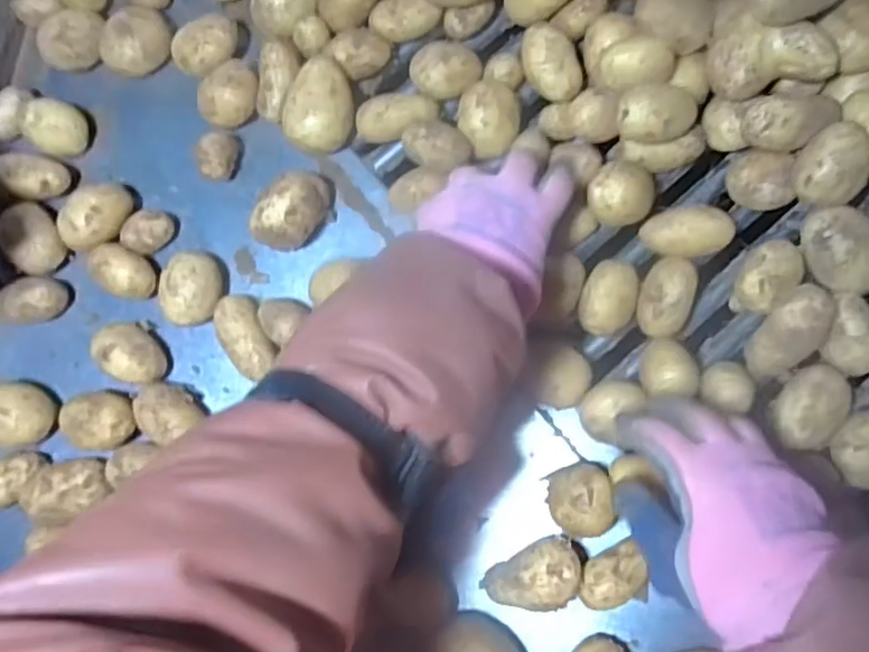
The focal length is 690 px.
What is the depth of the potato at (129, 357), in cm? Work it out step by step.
Endpoints: (90, 353), (167, 353)
Physical size ≈ 5.8 cm
Size in pixels = 167 - 90 = 77 px
Depth = focal length · physical size / size in pixels = 690 · 5.8 / 77 = 52.0 cm
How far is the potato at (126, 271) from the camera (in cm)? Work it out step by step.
Endpoints: (87, 255), (156, 288)
Physical size ≈ 5.9 cm
Size in pixels = √((156 - 87)² + (288 - 255)²) = 76 px
Depth = focal length · physical size / size in pixels = 690 · 5.9 / 76 = 53.6 cm
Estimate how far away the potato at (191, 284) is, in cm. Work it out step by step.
Endpoints: (191, 251), (191, 326)
Physical size ≈ 5.6 cm
Size in pixels = 326 - 251 = 75 px
Depth = focal length · physical size / size in pixels = 690 · 5.6 / 75 = 51.5 cm
